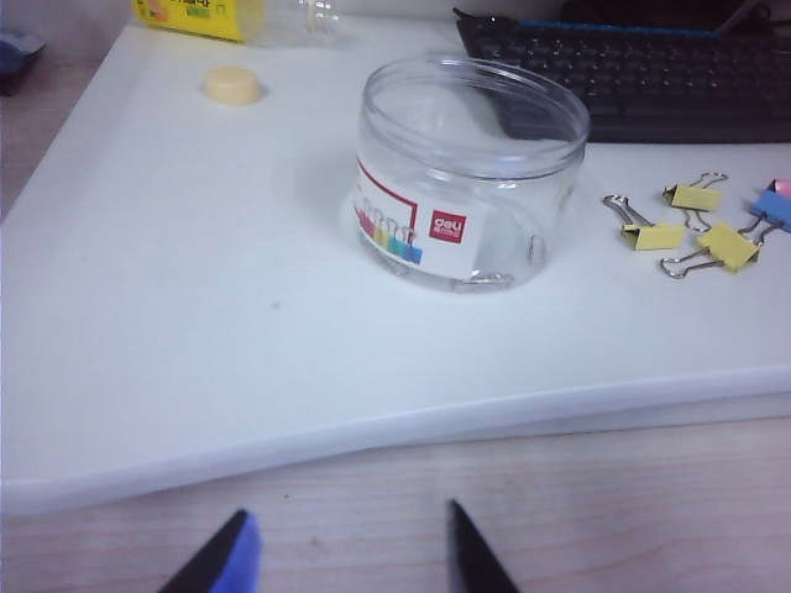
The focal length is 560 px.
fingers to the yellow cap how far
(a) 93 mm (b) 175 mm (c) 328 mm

c

